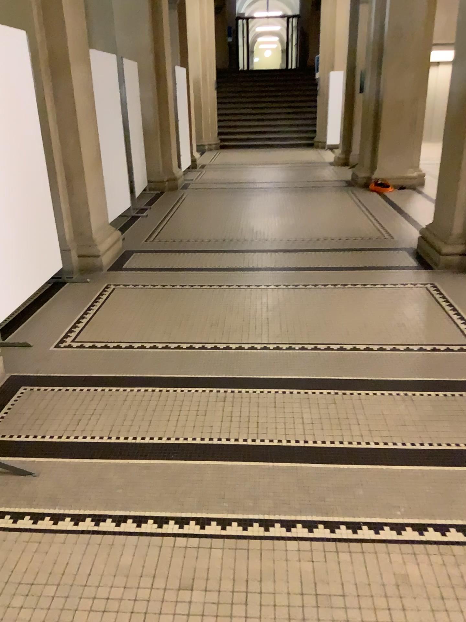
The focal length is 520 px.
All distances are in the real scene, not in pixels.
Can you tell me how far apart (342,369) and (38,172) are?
8.60 feet

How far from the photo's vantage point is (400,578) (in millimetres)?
1710

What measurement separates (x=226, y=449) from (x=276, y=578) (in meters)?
0.71

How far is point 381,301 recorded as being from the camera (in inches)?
157

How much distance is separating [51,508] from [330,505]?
1096mm

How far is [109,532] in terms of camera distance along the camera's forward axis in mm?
1917

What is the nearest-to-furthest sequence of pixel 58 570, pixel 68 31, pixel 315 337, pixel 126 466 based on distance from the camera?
pixel 58 570
pixel 126 466
pixel 315 337
pixel 68 31

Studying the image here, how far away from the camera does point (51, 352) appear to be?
10.8ft

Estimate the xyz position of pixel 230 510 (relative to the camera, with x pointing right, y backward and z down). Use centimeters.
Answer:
(-1, -201, 80)

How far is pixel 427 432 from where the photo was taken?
2.43m

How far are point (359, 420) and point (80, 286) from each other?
9.42 feet

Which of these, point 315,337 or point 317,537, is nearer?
point 317,537

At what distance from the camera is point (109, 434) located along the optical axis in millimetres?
2482

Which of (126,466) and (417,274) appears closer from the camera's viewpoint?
(126,466)

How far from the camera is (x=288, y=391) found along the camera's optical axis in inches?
111

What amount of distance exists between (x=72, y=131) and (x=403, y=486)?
3.87m

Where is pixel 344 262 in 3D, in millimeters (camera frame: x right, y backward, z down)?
(1068, -4906, -396)

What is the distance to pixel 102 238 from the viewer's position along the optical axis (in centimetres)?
491

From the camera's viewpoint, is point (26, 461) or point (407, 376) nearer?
point (26, 461)

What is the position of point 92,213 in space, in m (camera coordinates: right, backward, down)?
(-1.29, -4.76, -0.83)

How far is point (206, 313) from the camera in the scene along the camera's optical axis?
3.89m

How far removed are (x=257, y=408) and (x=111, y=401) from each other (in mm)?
782

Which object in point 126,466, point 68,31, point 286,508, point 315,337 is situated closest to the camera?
point 286,508
